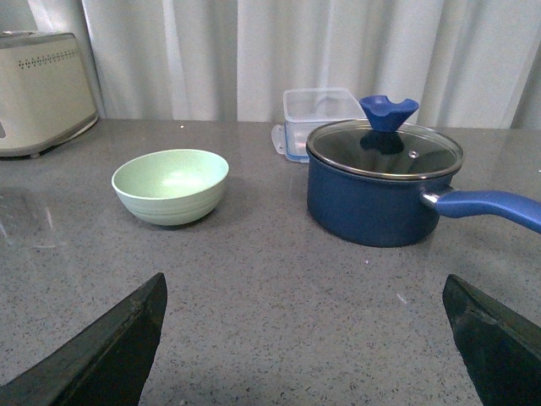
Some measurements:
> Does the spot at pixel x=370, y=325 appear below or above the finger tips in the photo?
below
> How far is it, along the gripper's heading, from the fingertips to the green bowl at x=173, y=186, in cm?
32.5 cm
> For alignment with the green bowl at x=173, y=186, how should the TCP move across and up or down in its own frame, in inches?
5.5 in left, 5.1 in down
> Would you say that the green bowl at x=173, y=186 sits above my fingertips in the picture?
yes
